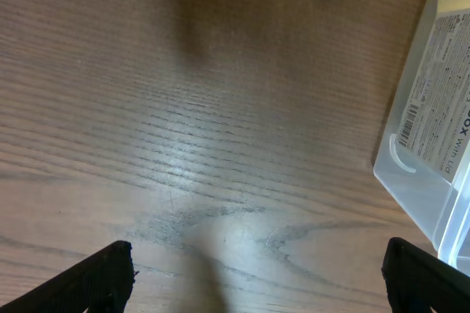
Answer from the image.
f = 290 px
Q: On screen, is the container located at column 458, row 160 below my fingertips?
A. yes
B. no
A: B
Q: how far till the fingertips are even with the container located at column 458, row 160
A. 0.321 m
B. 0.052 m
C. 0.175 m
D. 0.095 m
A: B
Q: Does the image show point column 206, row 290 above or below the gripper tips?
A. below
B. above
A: A
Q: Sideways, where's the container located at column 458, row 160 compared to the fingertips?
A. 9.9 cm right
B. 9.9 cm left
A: A
